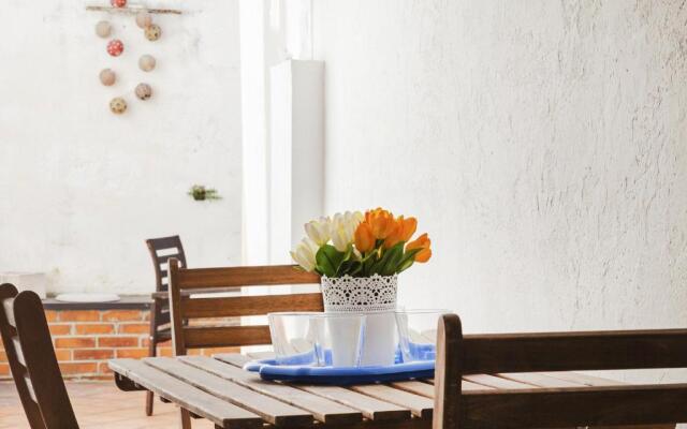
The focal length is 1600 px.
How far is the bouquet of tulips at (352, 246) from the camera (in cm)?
328.6
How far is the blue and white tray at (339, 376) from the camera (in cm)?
324.1
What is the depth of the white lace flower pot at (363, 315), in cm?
329.7
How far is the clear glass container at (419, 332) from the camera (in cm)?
339.9
